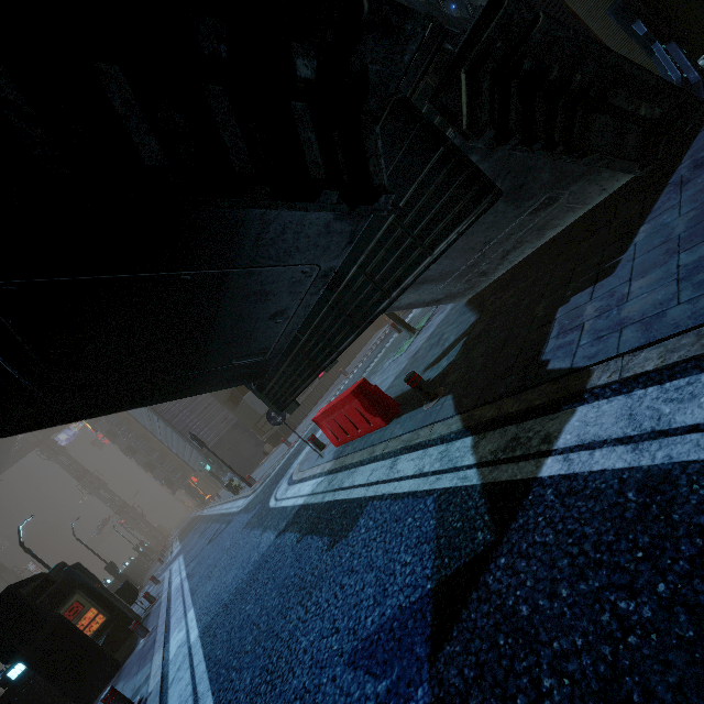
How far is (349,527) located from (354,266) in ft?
11.4

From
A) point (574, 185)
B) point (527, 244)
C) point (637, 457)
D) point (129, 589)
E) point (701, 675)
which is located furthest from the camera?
point (129, 589)

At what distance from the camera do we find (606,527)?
1.96m

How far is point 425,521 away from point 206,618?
6.20 m

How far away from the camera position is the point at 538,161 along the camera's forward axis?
444 cm

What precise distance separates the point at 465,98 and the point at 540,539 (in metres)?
3.70

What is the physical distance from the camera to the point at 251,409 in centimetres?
2086

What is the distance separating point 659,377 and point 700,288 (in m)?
0.85

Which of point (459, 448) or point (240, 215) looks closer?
point (240, 215)

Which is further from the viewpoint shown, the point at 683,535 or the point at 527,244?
the point at 527,244

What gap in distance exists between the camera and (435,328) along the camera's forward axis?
9.69 m

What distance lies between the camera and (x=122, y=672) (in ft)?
31.3

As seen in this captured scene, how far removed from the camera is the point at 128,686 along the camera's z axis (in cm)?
792

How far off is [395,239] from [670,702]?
2.78 metres

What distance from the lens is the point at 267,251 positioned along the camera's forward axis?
2697 millimetres

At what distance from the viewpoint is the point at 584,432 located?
2.61 m

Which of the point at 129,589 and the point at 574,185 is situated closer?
the point at 574,185

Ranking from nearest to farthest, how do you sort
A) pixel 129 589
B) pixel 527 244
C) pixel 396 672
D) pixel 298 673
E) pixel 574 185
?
pixel 396 672 < pixel 298 673 < pixel 574 185 < pixel 527 244 < pixel 129 589

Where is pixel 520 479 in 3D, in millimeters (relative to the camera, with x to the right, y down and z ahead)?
(1337, 1006, 2787)

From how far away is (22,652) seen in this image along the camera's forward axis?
30.0 ft

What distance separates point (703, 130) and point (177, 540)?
143ft

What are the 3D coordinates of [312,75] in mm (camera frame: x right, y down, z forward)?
(-196, -1388, 1766)

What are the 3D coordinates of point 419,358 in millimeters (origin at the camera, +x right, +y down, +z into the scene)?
(1638, 146, 8523)
